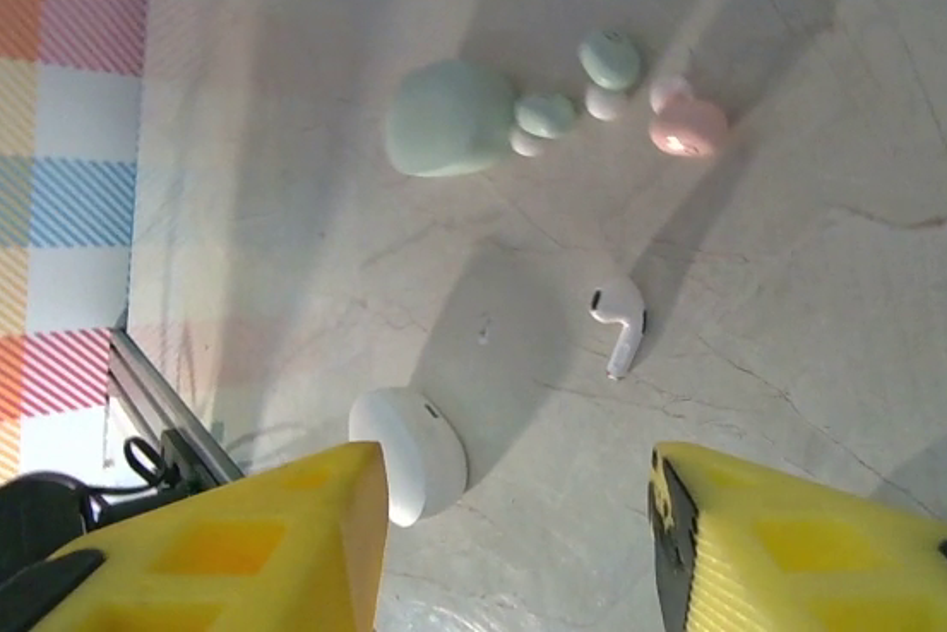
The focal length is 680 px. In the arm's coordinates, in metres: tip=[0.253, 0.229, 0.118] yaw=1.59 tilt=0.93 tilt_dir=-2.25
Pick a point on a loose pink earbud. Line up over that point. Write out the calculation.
Loose pink earbud: at (689, 125)
Going straight down, the gripper lands at: (827, 385)
Error right in the image ≈ -0.028 m
Error up in the image ≈ 0.068 m
Image right, in the arm's axes = (cos(yaw), sin(yaw)) = (cos(1.59), sin(1.59)) = (-0.019, 1.000)
Image up, in the arm's axes = (-sin(yaw), cos(yaw)) = (-1.000, -0.019)
Move = error right × image right + error up × image up = -0.028 × (-0.019, 1.000) + 0.068 × (-1.000, -0.019) = (-0.067, -0.029) m
Goal = tip + move = (0.253, 0.229) + (-0.067, -0.029) = (0.186, 0.200) m
Length of the move = √((-0.067)² + (-0.029)²) = 0.073 m
Lined up already (within 0.02 m)? 0.073 ≥ 0.02, so no
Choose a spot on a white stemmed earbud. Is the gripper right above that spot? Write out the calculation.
White stemmed earbud: at (627, 312)
Going straight down, the gripper lands at: (827, 385)
Error right in the image ≈ -0.057 m
Error up in the image ≈ 0.017 m
Image right, in the arm's axes = (cos(yaw), sin(yaw)) = (cos(1.59), sin(1.59)) = (-0.019, 1.000)
Image up, in the arm's axes = (-sin(yaw), cos(yaw)) = (-1.000, -0.019)
Move = error right × image right + error up × image up = -0.057 × (-0.019, 1.000) + 0.017 × (-1.000, -0.019) = (-0.016, -0.057) m
Goal = tip + move = (0.253, 0.229) + (-0.016, -0.057) = (0.237, 0.172) m
Length of the move = √((-0.016)² + (-0.057)²) = 0.059 m
Lined up (within 0.02 m)? 0.059 ≥ 0.02, so no
